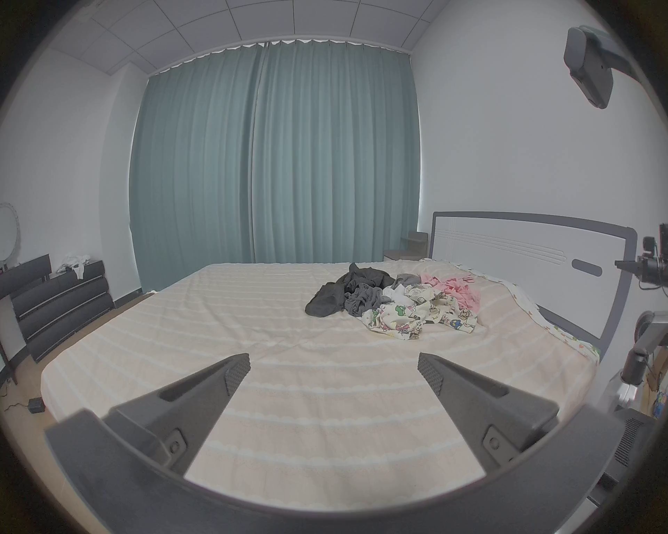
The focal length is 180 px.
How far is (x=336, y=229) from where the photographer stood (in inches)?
67.04

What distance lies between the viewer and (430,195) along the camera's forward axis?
1529 millimetres

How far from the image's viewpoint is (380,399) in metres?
0.313

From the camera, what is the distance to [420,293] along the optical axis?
64.3cm

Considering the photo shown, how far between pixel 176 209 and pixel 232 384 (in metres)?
2.206

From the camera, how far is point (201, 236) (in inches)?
61.62

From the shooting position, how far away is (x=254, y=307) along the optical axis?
2.298 ft

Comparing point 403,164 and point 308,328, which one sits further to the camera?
point 403,164

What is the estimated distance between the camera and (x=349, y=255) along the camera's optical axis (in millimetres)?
1765

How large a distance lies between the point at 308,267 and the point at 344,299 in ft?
2.163

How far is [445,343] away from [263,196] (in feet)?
5.601

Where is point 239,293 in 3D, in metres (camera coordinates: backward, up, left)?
(-0.831, -0.133, 0.466)

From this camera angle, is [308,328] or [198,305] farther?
[198,305]

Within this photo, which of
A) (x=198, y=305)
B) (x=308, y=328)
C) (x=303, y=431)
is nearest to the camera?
(x=303, y=431)

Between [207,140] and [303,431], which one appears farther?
[207,140]

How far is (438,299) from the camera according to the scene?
2.185ft

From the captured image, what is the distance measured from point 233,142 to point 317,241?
4.204 feet

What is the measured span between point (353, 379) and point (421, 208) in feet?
5.947

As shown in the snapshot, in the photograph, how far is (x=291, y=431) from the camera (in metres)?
0.243

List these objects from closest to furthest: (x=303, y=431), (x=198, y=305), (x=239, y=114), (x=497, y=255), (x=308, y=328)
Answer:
(x=303, y=431) < (x=308, y=328) < (x=198, y=305) < (x=497, y=255) < (x=239, y=114)

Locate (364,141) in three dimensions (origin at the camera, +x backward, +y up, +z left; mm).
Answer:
(-1514, 1211, -298)

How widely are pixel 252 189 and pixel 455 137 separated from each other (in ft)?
5.908

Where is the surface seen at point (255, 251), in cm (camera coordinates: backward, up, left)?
(-164.7, 15.1, 75.0)
